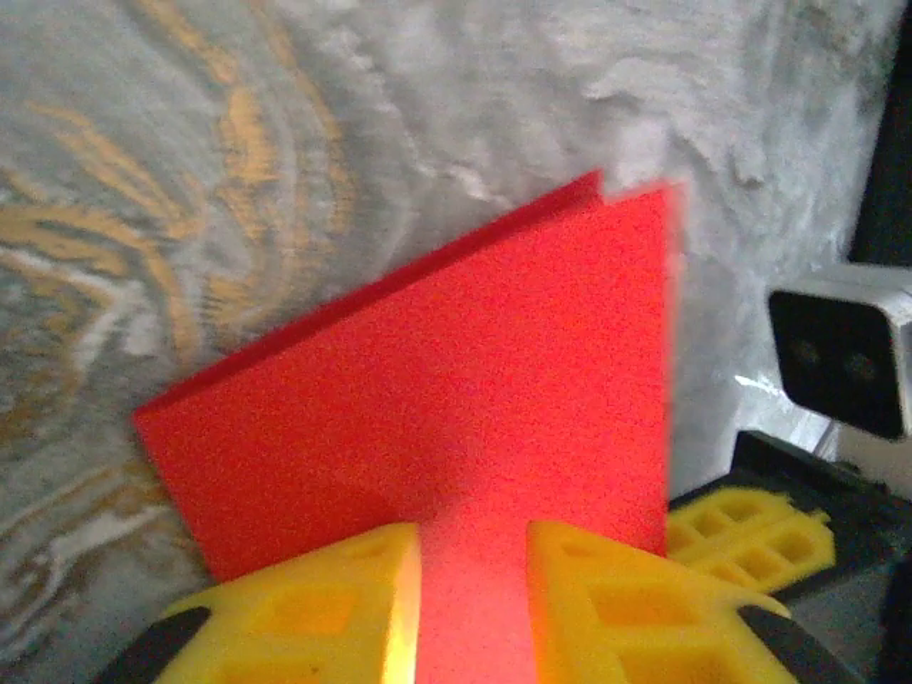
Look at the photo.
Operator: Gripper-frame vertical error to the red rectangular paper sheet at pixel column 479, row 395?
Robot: Up: 2.6 cm
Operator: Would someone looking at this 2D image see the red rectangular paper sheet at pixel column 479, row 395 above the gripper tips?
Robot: Yes
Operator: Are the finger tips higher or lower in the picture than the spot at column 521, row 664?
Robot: Higher
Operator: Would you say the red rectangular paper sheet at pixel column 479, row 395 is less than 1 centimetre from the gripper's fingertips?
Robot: No
